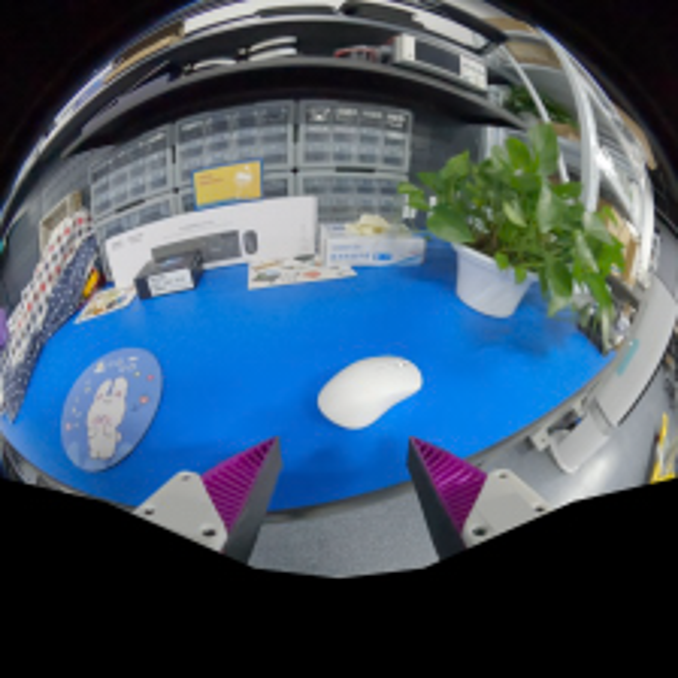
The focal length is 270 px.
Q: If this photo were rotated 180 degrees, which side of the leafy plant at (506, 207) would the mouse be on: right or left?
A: right
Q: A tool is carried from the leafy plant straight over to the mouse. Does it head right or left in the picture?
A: left
